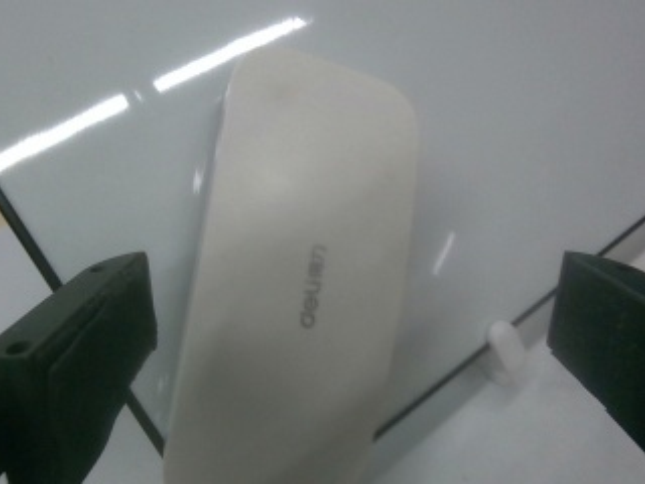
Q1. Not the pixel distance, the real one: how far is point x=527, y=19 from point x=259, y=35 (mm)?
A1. ~119 mm.

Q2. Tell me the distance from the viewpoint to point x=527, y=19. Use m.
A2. ~0.186 m.

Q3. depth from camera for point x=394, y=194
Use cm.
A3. ~15.3 cm.

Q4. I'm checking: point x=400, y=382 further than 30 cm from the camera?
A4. No.

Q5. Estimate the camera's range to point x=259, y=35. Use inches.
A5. ~5.5 in.

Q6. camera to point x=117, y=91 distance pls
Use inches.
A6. ~4.9 in.

